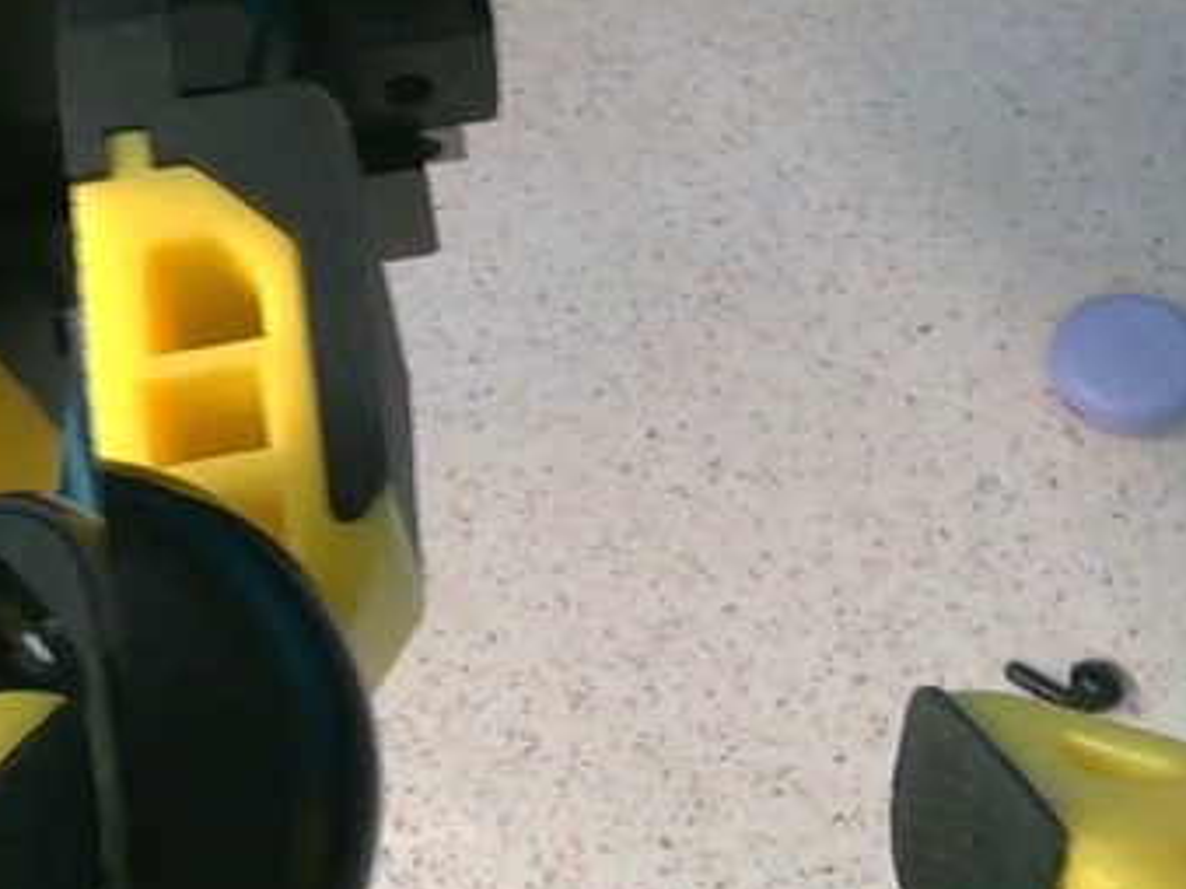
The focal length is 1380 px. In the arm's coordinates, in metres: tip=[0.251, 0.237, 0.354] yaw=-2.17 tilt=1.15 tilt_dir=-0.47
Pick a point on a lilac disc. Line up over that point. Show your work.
Lilac disc: pixel (1128, 362)
Going straight down, the gripper lands: below the image
Gap right in the image ≈ 0.121 m
Gap up in the image ≈ 0.213 m
Image right, in the arm's axes = (cos(yaw), sin(yaw)) = (cos(-2.17), sin(-2.17)) = (-0.564, -0.826)
Image up, in the arm's axes = (-sin(yaw), cos(yaw)) = (0.826, -0.564)
Move = gap right · image right + gap up · image up = 0.121 · (-0.564, -0.826) + 0.213 · (0.826, -0.564) = (0.108, -0.220) m
Target = tip + move = (0.251, 0.237) + (0.108, -0.220) = (0.359, 0.017) m
Length of the move = √(0.108² + (-0.220)²) = 0.245 m
Lined up before moving (within 0.02 m)? 0.245 ≥ 0.02, so no
